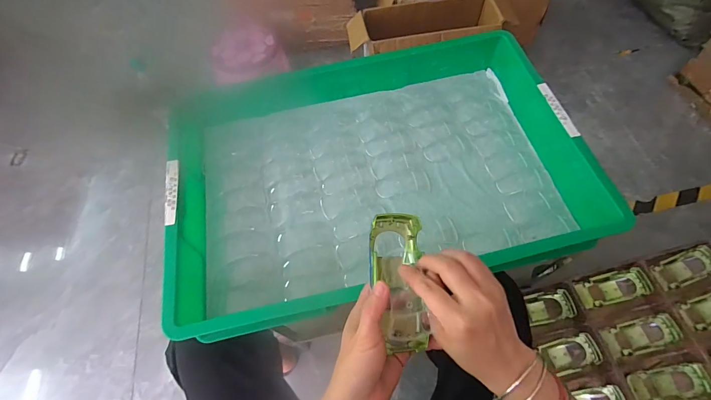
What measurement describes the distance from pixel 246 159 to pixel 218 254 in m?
0.160

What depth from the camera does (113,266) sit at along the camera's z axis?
1022mm

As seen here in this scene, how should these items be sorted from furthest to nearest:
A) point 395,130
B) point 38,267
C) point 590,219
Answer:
point 38,267 → point 395,130 → point 590,219

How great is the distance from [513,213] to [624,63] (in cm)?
125.3

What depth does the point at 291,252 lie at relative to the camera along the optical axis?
490mm

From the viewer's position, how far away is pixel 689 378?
580 millimetres

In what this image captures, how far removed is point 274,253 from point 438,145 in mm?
305

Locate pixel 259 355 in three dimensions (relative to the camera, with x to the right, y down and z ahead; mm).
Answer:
(-147, 237, 530)

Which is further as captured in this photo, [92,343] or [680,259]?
[92,343]

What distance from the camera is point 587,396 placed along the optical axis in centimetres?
58.4

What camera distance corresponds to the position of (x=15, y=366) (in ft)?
2.962

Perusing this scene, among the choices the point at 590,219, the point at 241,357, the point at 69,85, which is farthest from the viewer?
the point at 69,85

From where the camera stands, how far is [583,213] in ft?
1.526

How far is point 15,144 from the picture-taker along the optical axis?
4.097 ft

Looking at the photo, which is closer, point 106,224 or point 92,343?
point 92,343

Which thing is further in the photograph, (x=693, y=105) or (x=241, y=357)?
(x=693, y=105)

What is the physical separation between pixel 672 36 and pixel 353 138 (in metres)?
1.490

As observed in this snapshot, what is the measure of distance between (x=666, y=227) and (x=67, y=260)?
180.3 centimetres

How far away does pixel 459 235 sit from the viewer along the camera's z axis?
1.595 feet

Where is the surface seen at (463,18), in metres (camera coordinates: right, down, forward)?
(0.334, -0.561, 1.071)

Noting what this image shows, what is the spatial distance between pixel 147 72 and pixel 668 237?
5.797 ft

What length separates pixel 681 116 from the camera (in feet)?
3.948

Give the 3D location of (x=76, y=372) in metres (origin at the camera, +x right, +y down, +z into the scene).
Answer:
(-0.712, 0.441, 0.885)
